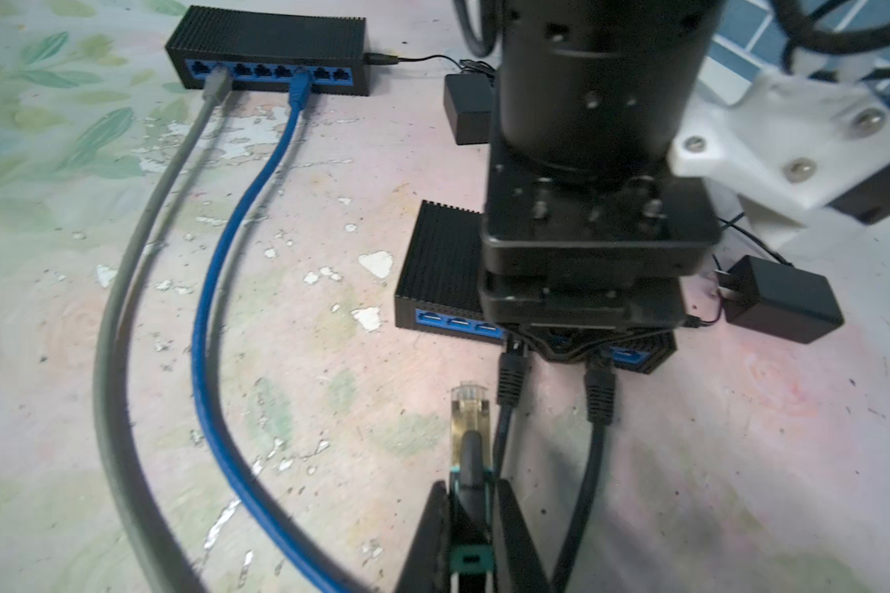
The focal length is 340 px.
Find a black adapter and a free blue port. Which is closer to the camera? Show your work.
Black adapter: pixel (780, 301), depth ≈ 19.6 cm
Free blue port: pixel (246, 71), depth ≈ 27.0 cm
Depths: 19.6 < 27.0
Answer: black adapter
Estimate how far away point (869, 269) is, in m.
0.256
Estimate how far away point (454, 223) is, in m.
0.195
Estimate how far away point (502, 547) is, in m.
0.067
